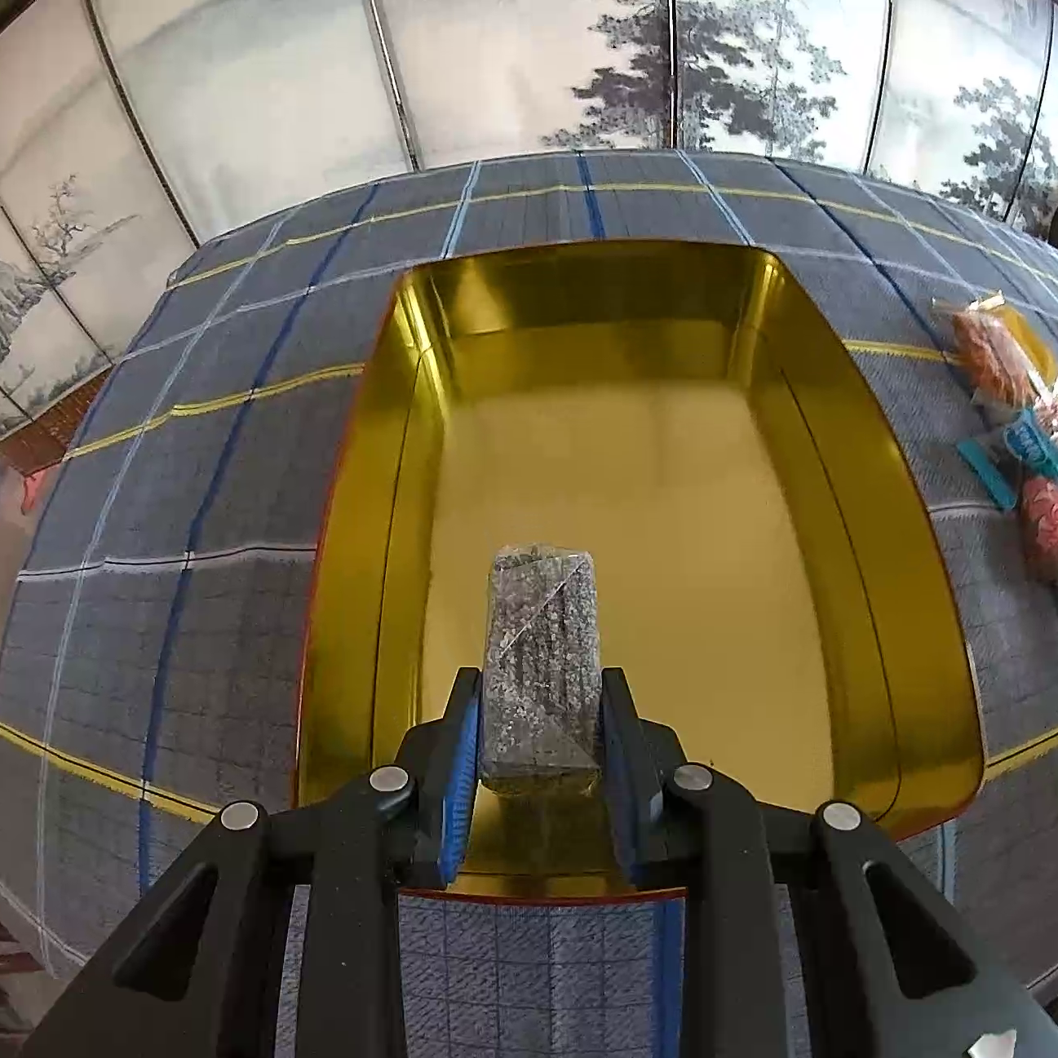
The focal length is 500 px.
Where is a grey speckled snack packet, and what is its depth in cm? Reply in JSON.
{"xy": [542, 642], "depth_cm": 12.0}
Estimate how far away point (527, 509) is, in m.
0.188
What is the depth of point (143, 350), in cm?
30.8
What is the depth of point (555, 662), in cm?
11.7
